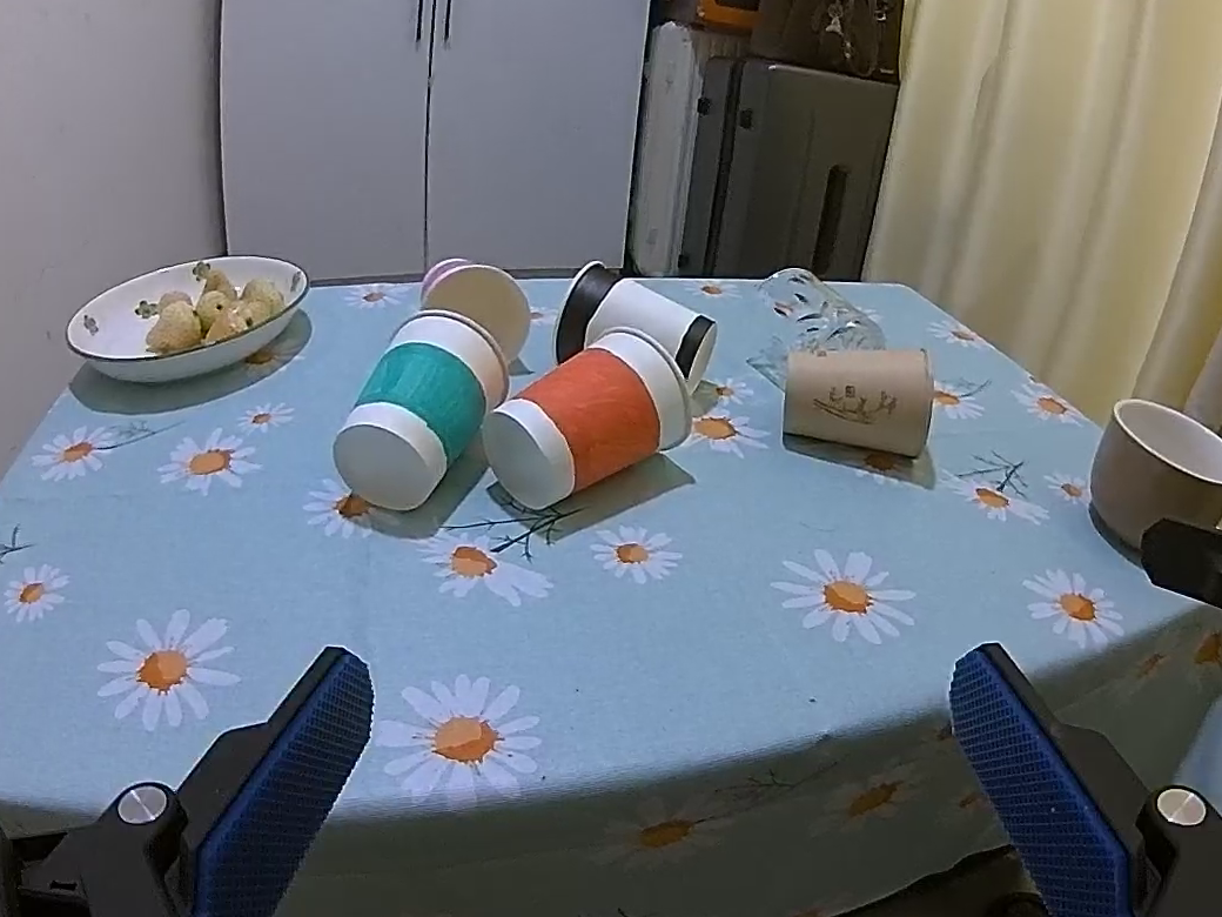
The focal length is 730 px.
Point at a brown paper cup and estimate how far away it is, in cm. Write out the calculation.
Location: (874, 401)
Edges: (784, 395), (933, 404)
Apparent size = √((933 − 784)² + (404 − 395)²) = 149 px
Actual size ≈ 8.9 cm
Distance = focal length × actual size ÷ apparent size = 730 × 8.9 ÷ 149 = 43.6 cm
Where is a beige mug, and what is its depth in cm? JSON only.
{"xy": [1162, 464], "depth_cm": 34.5}
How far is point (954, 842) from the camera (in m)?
0.397
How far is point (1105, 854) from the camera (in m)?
0.061
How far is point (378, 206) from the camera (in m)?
1.547
